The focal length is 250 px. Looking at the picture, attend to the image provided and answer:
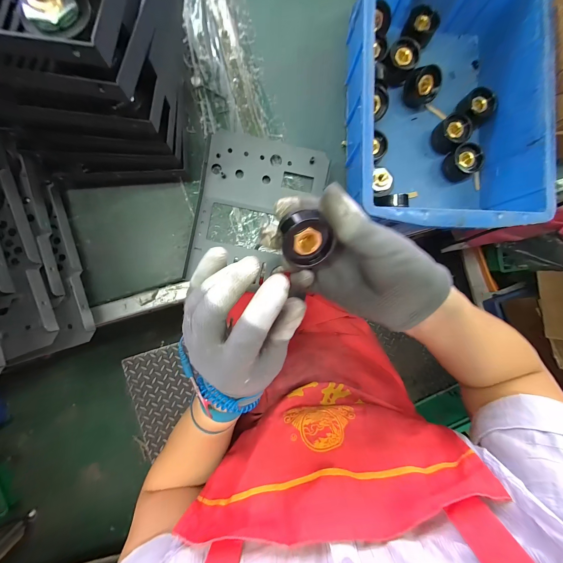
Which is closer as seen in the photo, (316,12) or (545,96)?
(545,96)

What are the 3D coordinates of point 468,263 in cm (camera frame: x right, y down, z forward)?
(78.0, -7.6, 102.5)

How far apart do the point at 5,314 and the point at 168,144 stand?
0.744ft

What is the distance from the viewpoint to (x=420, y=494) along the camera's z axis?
19.9cm

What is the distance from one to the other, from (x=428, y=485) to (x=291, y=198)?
25.8 cm

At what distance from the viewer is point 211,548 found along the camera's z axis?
198 mm

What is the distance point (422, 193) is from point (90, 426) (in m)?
1.444

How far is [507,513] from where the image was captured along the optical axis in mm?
175

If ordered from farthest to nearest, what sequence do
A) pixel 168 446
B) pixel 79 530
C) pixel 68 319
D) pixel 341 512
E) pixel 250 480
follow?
pixel 79 530 > pixel 168 446 > pixel 68 319 > pixel 250 480 > pixel 341 512

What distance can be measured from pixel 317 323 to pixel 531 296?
88.1cm

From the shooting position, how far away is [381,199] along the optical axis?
0.293 metres

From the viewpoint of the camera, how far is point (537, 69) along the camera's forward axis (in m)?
0.266

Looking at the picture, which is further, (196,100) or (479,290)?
(479,290)

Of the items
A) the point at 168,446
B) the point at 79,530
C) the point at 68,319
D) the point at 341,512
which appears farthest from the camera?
the point at 79,530

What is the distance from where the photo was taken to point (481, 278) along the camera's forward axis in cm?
101.6

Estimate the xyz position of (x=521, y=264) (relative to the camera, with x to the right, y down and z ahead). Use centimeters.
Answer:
(93.3, -6.7, 95.6)

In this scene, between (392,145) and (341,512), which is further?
(392,145)

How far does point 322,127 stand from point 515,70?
22.9cm

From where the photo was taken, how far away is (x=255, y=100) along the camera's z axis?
1.043 feet

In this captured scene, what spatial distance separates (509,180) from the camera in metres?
0.295

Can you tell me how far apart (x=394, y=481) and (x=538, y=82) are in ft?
1.405

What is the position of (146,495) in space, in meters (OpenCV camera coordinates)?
(-0.160, 0.253, 0.291)

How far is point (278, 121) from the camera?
12.57 inches
